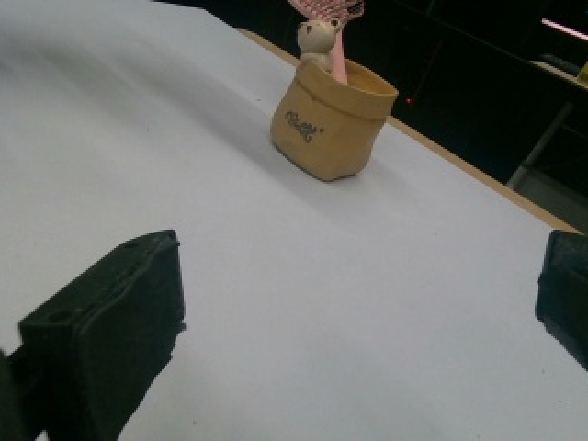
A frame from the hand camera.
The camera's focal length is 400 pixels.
- How far is pixel (282, 340) from where the picture was taken? [cm] Just the number.
= 18
- Which object lies further away from the lens, pixel (263, 177) or pixel (120, 344)?
= pixel (263, 177)
- So which is further, pixel (305, 155) or pixel (552, 221)?
= pixel (552, 221)
- Which is at less depth: pixel (329, 103) or pixel (149, 282)?
= pixel (149, 282)
